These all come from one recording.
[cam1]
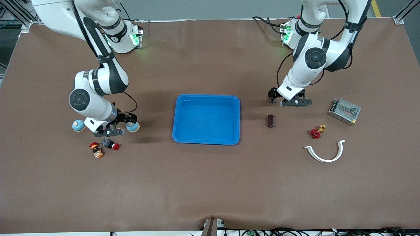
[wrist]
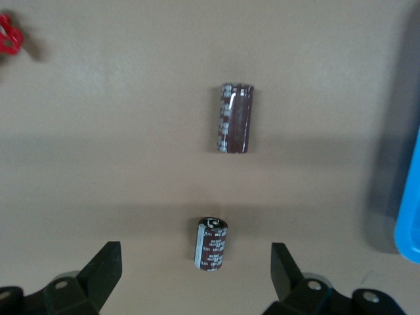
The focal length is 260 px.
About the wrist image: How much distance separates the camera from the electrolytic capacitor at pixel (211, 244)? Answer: The electrolytic capacitor at pixel (211, 244) sits about 24.8 cm away.
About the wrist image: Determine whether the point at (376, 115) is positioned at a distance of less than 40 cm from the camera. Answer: yes
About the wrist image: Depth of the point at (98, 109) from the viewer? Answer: About 25.0 cm.
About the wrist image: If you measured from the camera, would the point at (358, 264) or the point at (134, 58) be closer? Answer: the point at (134, 58)
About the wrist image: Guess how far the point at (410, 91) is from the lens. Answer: It's 24.8 cm away.
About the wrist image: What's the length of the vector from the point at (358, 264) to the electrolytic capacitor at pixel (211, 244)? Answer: My estimate is 17.3 cm.
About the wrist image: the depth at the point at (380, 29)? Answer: 23.6 cm.
